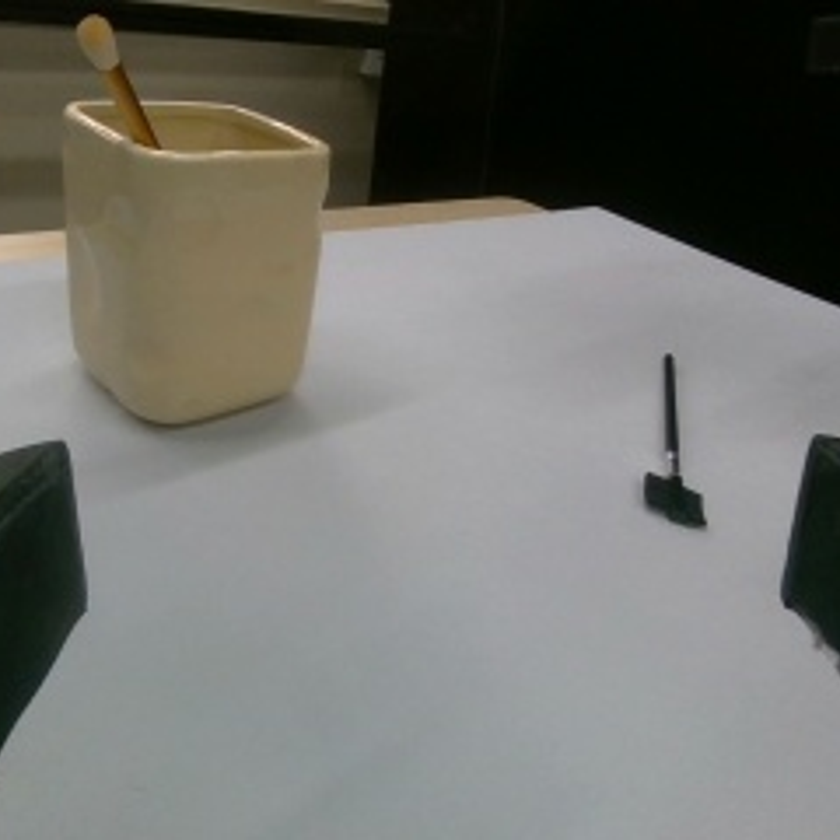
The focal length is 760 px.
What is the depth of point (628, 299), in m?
0.52
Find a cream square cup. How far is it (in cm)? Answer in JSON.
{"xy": [194, 253], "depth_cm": 26.4}
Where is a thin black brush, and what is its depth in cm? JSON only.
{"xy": [670, 442], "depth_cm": 35.1}
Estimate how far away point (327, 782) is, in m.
0.19
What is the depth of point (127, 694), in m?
0.20
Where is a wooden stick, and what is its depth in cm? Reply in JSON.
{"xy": [113, 71], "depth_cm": 23.7}
